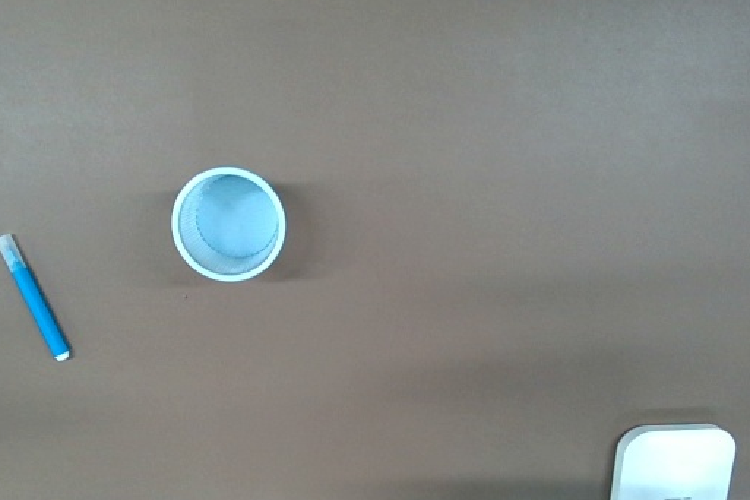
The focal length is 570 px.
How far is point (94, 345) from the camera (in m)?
0.574
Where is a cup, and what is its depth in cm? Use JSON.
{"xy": [230, 224], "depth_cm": 53.9}
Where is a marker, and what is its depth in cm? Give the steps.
Location: (19, 268)
Opposite edges: (3, 236), (64, 359)
Span in pixels = √((64 − 3)² + (359 − 236)²) = 137 px
Physical span ≈ 13.2 cm
Depth = focal length × physical span / span in pixels = 570 × 13.2 / 137 = 54.9 cm
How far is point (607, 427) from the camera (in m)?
0.598
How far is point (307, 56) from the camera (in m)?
0.502
